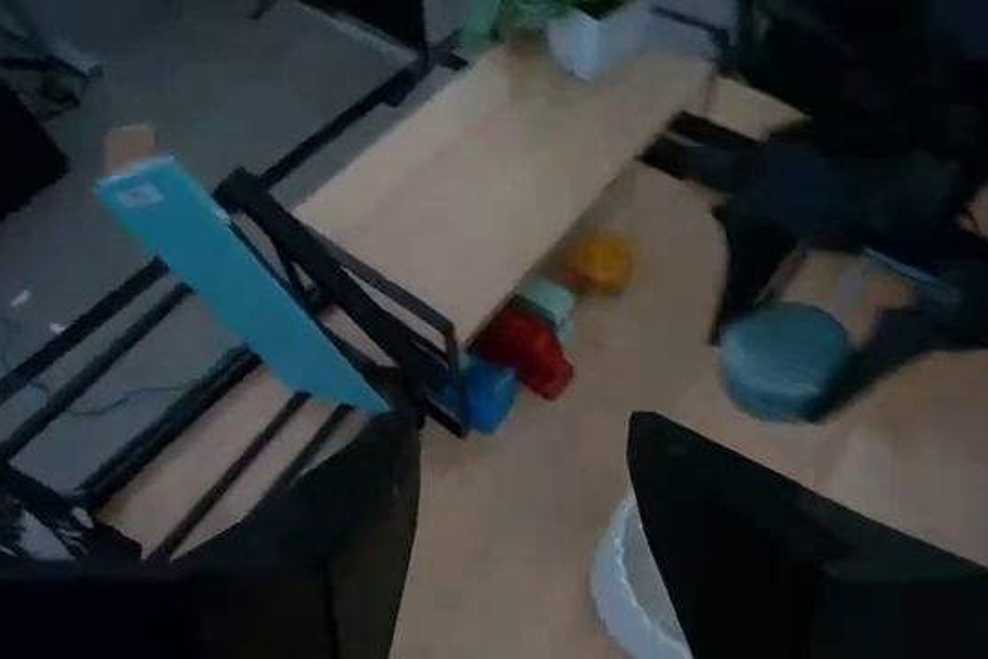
Input: quick check: the blue book seen at [163, 207] left or right of the tool tip
Output: left
Input: Advance the TCP 52 cm along its approach direction: would it remain short of the blue book seen at [163, 207]? Answer yes or no.
Output: no
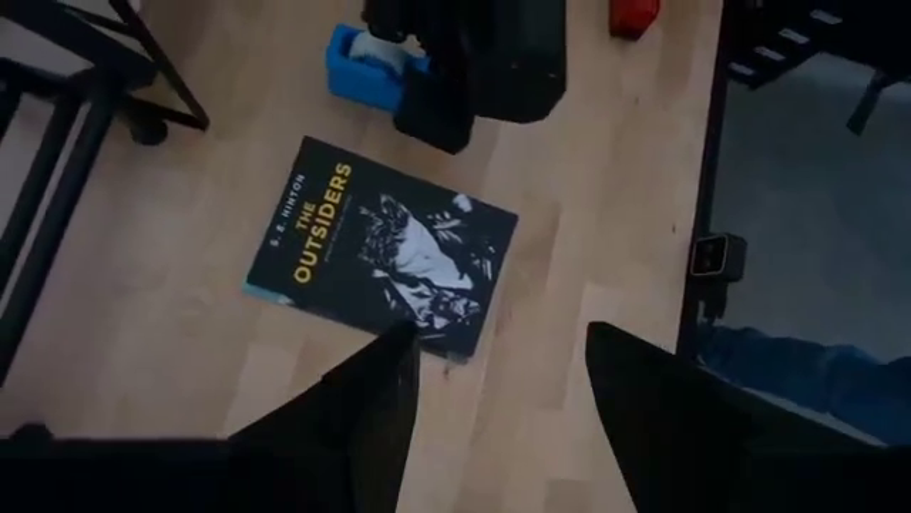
Input: quick check: the book left or right of the tool tip
Output: left
Input: Advance the TCP 50 cm along its approach direction: would it remain short of the book? Answer yes or no.
Output: no
